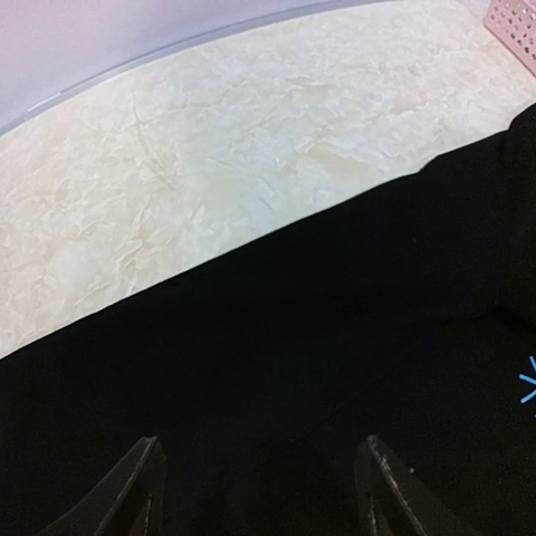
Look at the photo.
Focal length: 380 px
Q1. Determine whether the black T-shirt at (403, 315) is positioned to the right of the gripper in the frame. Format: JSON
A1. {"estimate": true}

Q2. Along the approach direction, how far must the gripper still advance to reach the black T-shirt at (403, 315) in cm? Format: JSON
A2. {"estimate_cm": 15.2}

